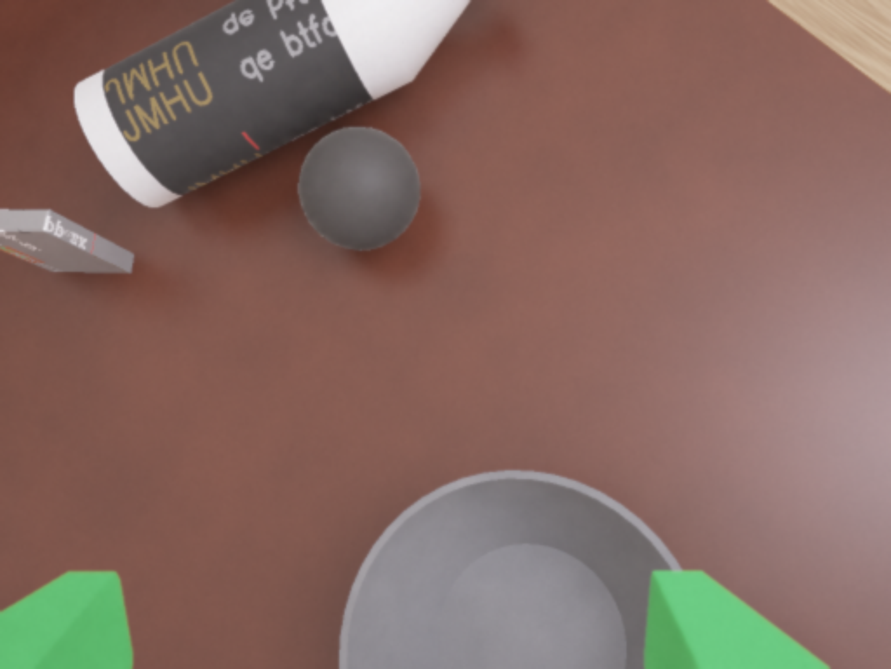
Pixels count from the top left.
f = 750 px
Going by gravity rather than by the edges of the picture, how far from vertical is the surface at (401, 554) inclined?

around 28 deg

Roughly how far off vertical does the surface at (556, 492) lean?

around 24 deg

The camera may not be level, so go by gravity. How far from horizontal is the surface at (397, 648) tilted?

around 55 deg

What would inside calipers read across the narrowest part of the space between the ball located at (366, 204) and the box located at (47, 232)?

around 11.0 cm

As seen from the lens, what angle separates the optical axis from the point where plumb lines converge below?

around 18 deg

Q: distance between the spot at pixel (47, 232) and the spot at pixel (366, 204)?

around 14.9 cm

